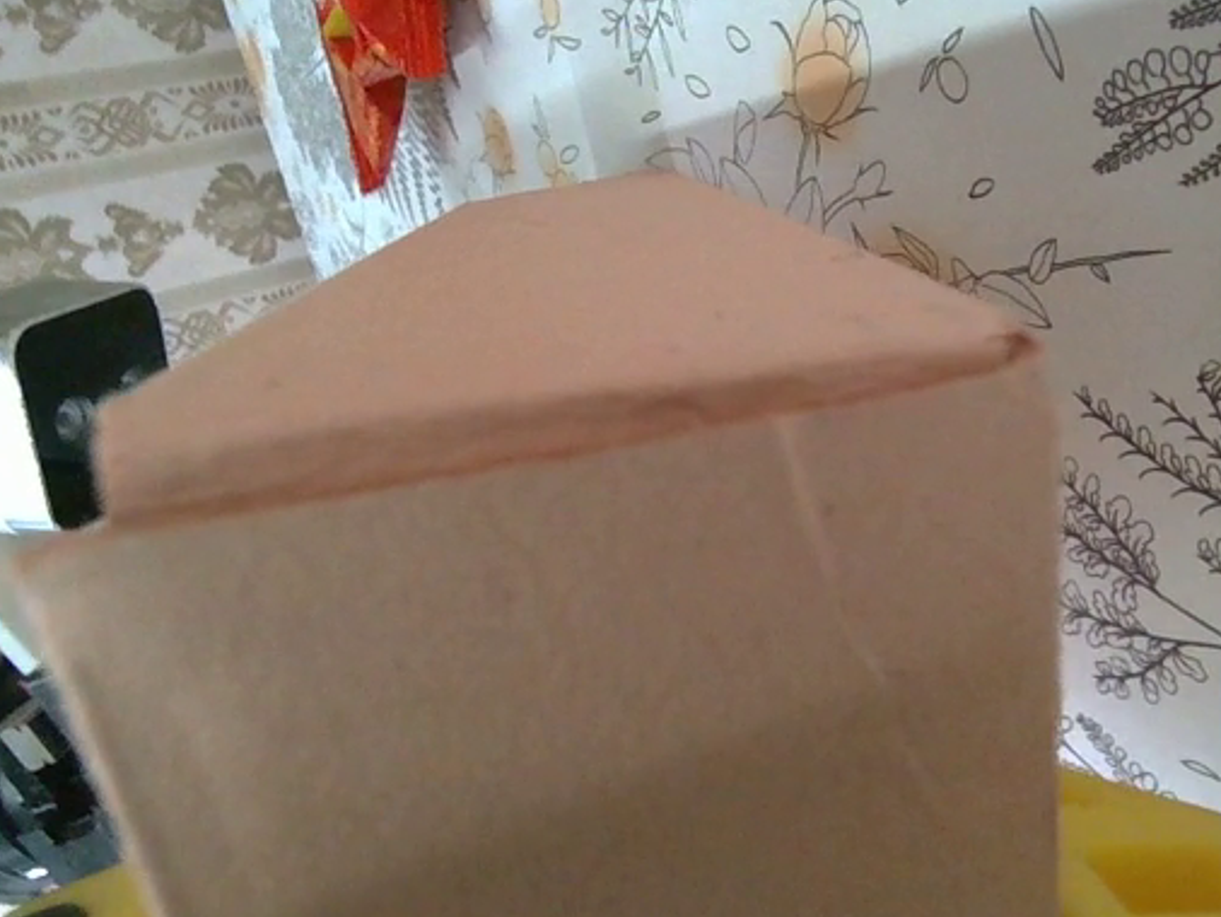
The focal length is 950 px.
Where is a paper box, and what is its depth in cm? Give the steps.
Position in the image: (548, 633)
Endpoints: (27, 594), (1053, 594)
Span in pixels = 1053 − 27 = 1026 px
Actual span ≈ 5.2 cm
Distance = focal length × actual span / span in pixels = 950 × 5.2 / 1026 = 4.8 cm
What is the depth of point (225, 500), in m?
0.04
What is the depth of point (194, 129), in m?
0.62
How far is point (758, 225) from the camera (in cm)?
9.5
